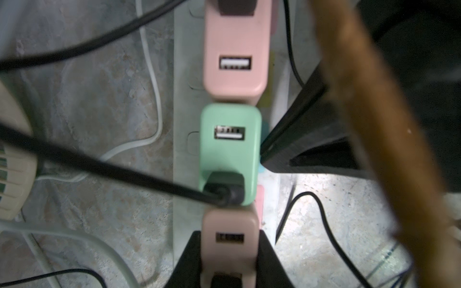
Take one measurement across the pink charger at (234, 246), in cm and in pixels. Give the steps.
Real size ≈ 2.5 cm
Endpoints: (200, 246), (258, 246)
Size in the image = 258 - 200 = 58 px
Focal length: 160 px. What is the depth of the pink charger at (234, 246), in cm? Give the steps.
Distance from the camera = focal length × real size / size in the image = 160 × 2.5 / 58 = 6.9 cm
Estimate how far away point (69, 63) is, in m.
0.14
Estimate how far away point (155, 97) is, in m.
0.14
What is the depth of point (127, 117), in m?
0.14
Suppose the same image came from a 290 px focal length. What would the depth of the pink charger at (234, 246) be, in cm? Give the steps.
Distance from the camera = focal length × real size / size in the image = 290 × 2.5 / 58 = 12.5 cm
